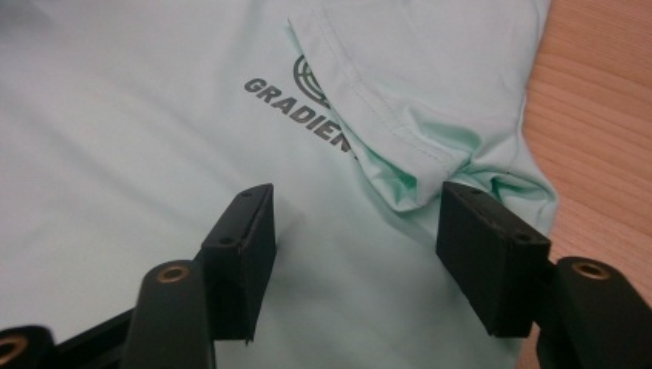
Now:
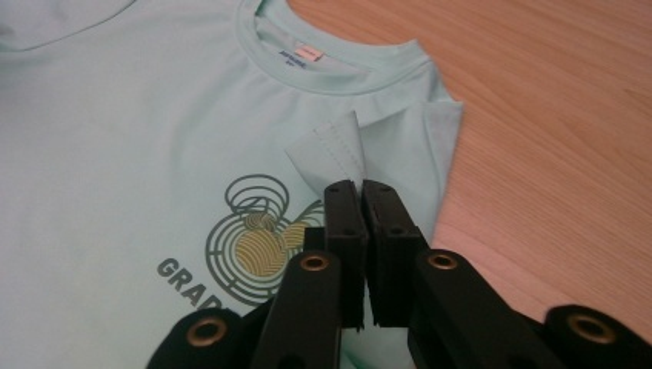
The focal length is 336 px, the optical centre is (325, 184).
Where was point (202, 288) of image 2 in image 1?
[292, 100]
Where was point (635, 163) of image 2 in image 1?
out of view
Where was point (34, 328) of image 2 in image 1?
[124, 130]
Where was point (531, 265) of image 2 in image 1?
out of view
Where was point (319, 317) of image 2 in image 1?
on the gripper
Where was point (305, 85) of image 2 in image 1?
out of view
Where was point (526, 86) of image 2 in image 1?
out of view
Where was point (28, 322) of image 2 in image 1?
[118, 125]
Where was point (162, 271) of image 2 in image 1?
[249, 88]
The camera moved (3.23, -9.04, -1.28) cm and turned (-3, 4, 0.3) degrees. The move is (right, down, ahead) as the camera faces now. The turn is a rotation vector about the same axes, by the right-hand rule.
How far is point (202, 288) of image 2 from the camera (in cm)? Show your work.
Match in image 1: (292, 100)
Lens distortion: small
With the camera's turn undone = (292, 100) rotated by (3, -4, -0.3) degrees = (267, 80)
Disparity in y = 80 − 288 = -208 px
Pixels from centre = 80 − 184 = -104 px
Depth = (focal length × move down − pixels from centre × move ahead) / disparity = (336 × (-9.04) − (-104) × (-1.28)) / (-208) = (-3037.44 − 133.12) / (-208) = -3170.56 / (-208) = 15.2 cm
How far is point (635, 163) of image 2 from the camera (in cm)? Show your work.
Match in image 1: out of view, so can't triangulate
Estimated depth ≈ 19.8 cm
